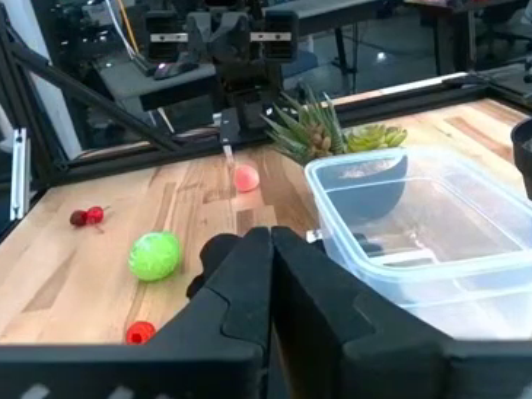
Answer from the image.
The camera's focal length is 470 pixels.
Do you know how wide the ball at (156, 246) is?
Answer:
About 4.7 cm
How far away does the ball at (156, 246) sit from the point where this was shot?
Answer:
About 44.6 cm
